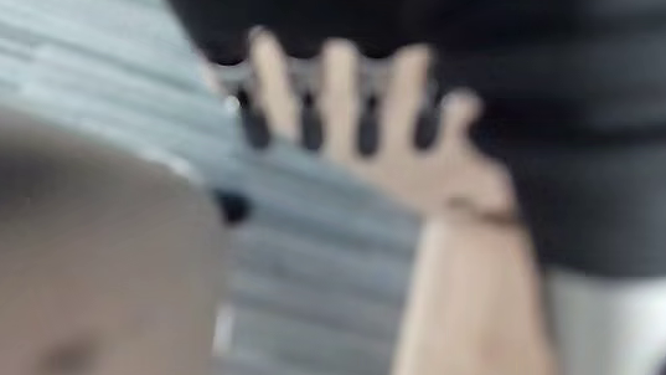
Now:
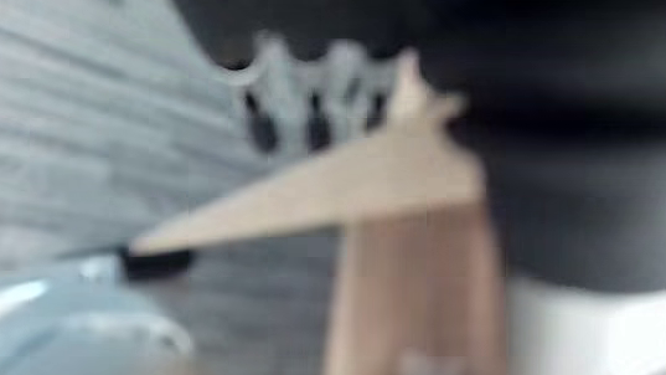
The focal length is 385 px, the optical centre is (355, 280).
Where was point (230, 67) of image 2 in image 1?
on the gripper
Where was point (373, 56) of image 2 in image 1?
on the gripper
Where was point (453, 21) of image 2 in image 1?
on the gripper
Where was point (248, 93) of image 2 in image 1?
on the gripper
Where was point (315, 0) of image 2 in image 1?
on the gripper
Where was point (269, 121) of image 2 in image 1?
on the gripper
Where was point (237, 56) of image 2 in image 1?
on the gripper
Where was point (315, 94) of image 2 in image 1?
on the gripper
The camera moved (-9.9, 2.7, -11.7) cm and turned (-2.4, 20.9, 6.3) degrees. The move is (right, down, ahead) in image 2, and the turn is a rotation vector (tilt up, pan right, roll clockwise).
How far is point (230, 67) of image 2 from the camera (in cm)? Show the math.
Match in image 1: it moves with the camera, so can't triangulate
Depth by eye ≈ 11.1 cm
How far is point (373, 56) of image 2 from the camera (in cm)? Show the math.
Match in image 1: it moves with the camera, so can't triangulate
Depth by eye ≈ 9.2 cm
